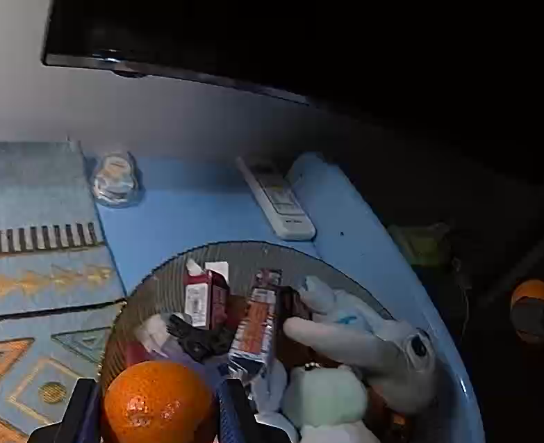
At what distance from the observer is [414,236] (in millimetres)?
820

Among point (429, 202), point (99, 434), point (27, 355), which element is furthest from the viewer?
point (429, 202)

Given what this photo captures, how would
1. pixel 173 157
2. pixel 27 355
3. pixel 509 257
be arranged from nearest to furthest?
pixel 27 355, pixel 173 157, pixel 509 257

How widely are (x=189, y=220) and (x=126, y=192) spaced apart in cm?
7.1

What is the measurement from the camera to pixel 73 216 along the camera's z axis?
356mm

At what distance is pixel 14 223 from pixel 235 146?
28.1 centimetres

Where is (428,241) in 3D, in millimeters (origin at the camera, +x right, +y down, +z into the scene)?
(317, 31, 820)

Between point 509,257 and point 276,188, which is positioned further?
point 509,257

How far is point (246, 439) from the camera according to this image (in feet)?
0.281

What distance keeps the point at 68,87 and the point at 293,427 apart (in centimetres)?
34.6

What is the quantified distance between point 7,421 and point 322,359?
208mm

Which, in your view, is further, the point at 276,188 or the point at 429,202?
the point at 429,202

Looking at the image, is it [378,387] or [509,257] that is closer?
[378,387]

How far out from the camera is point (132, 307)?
0.810 feet

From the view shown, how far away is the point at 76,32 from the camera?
0.227m

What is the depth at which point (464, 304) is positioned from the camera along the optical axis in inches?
35.66

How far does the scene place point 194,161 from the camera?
1.651 ft

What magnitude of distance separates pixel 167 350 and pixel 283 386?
0.231ft

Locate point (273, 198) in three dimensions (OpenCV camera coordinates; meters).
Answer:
(0.002, -0.027, 0.498)

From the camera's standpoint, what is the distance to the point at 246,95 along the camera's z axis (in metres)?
0.474

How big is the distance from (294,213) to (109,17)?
316 mm

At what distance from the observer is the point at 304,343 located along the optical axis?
24.5cm

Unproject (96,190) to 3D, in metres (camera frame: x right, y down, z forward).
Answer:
(-0.168, -0.033, 0.388)
